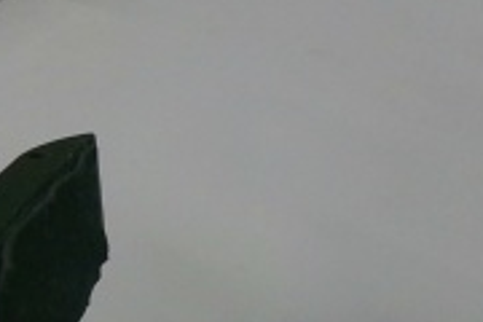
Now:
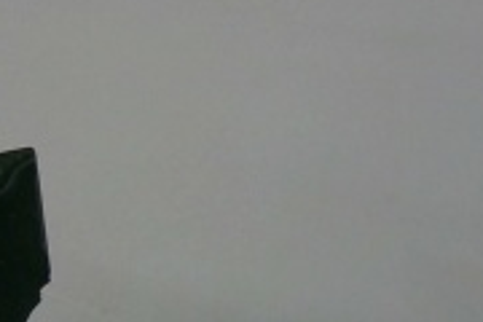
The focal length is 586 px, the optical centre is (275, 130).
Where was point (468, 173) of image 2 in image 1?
out of view
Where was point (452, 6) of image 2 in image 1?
out of view
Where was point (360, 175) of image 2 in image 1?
out of view
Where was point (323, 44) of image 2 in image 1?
out of view
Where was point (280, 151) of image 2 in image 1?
out of view
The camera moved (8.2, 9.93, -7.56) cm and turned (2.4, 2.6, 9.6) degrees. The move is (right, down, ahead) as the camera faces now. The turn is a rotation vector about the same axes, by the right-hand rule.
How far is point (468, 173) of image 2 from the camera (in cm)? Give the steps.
In image 1: out of view, so can't triangulate
Depth by eye ≈ 18.8 cm
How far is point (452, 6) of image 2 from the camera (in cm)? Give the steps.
In image 1: out of view, so can't triangulate
Depth by eye ≈ 26.0 cm
